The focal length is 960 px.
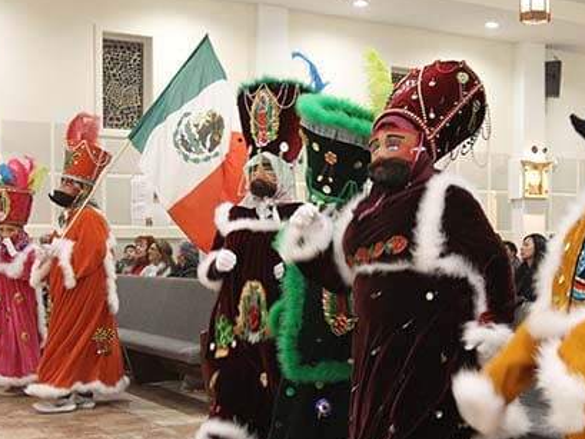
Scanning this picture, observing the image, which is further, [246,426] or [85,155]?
[85,155]

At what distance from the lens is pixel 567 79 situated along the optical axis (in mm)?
15925

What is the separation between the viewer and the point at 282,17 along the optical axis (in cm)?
1335

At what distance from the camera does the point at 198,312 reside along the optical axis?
684 centimetres

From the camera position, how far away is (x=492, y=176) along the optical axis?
48.9 ft

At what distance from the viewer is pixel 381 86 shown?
355 cm

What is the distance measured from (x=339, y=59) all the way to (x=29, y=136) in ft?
14.8

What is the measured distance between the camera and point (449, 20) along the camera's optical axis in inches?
553

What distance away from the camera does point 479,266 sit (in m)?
2.78

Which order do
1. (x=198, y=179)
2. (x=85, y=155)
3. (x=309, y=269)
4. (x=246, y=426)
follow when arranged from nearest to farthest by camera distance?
1. (x=309, y=269)
2. (x=246, y=426)
3. (x=198, y=179)
4. (x=85, y=155)

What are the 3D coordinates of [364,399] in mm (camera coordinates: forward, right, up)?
(2820, 211, -531)

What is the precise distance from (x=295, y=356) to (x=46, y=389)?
3.15m

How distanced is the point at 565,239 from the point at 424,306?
719mm

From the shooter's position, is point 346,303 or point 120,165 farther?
point 120,165

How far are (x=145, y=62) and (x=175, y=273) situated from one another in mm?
4682

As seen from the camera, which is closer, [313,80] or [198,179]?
[313,80]

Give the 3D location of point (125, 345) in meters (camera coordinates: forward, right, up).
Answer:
(7.17, -1.23, -0.93)

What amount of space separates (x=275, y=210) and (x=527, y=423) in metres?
2.42

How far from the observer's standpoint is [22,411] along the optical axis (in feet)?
20.9

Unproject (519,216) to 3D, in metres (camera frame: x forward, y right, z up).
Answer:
(15.04, 3.61, 0.05)

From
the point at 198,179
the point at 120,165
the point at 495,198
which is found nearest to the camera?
the point at 198,179

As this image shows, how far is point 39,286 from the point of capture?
289 inches

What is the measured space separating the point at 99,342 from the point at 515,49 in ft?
35.7
